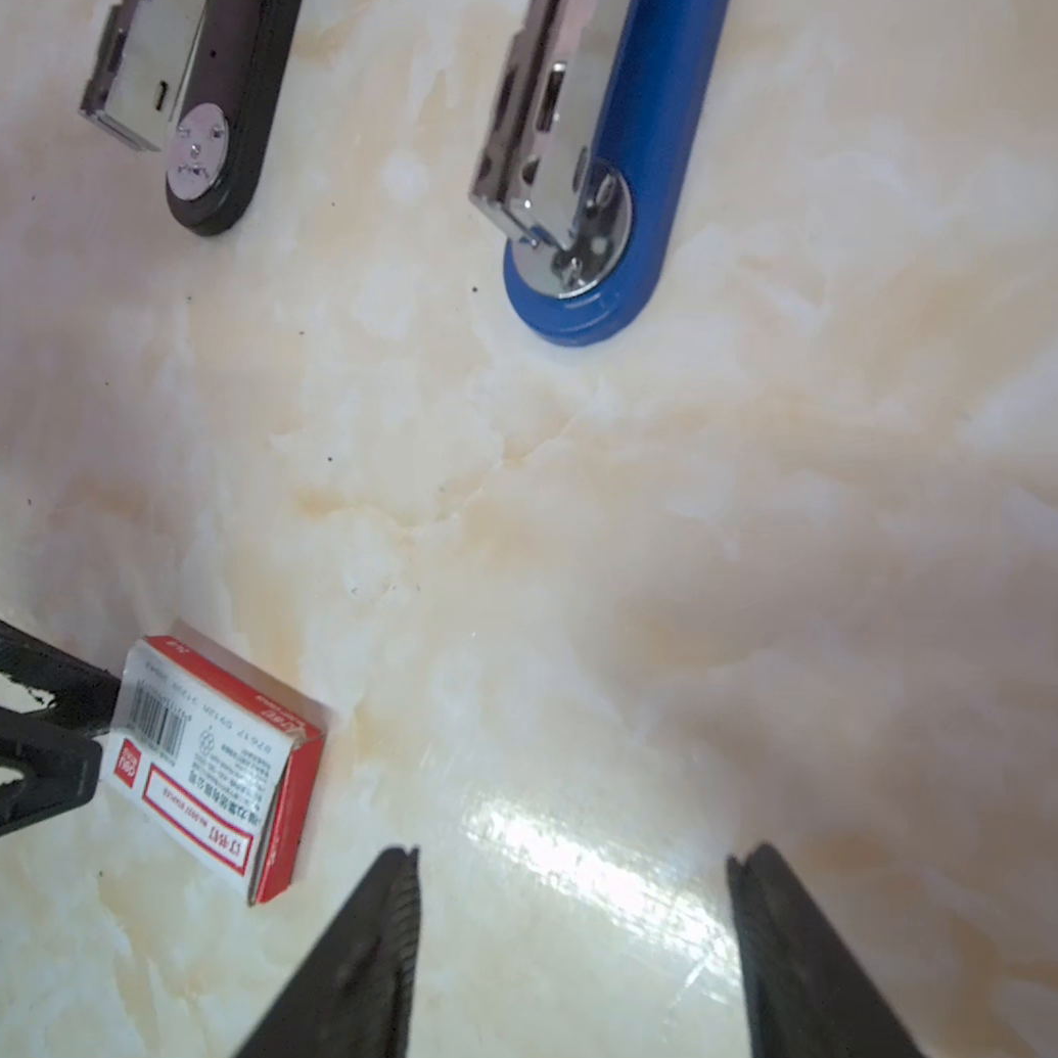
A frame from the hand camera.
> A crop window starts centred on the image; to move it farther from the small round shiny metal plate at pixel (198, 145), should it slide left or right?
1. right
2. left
1
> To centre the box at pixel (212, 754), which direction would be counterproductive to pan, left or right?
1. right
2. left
1
